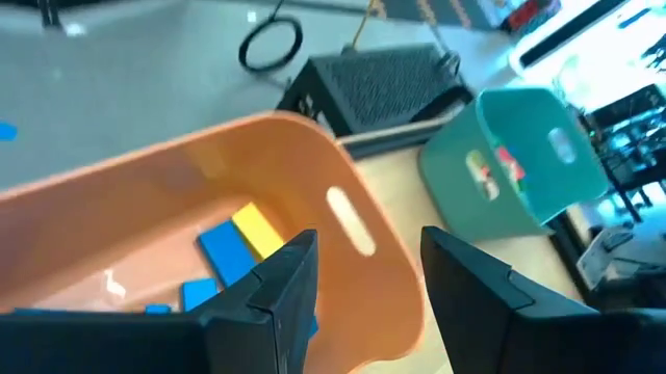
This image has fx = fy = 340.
How much lateral travel brings the tool tip in line with the yellow bar? Answer: 3.0 inches to the left
Say how far the tool tip is from the orange bin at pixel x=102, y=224. Answer: 7.3 inches
How far past the fingertips, in the pointing direction, is the yellow bar? Answer: 6.7 inches
